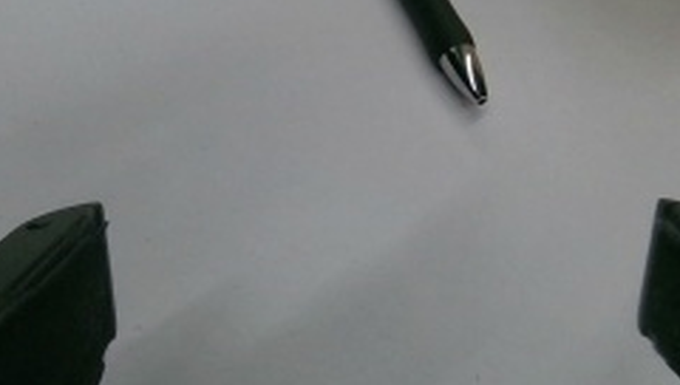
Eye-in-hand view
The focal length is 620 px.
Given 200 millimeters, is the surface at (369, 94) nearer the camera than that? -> Yes.
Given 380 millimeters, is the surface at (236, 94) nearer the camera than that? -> Yes.
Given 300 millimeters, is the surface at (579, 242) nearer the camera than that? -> Yes.
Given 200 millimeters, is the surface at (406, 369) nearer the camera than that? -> Yes.
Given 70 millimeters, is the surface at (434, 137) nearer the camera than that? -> No.
